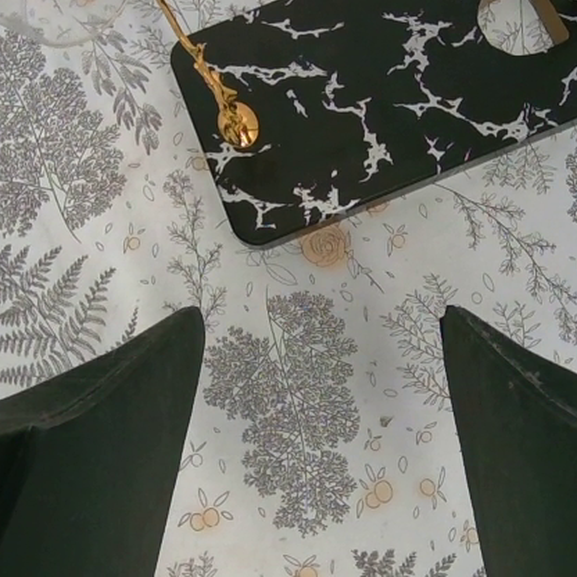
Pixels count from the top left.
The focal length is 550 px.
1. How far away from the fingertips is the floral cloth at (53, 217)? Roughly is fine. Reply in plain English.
The floral cloth at (53, 217) lies roughly 25 cm from the fingertips.
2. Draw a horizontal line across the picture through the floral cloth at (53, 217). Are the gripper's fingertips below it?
Yes.
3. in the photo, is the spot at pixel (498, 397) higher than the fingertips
No.
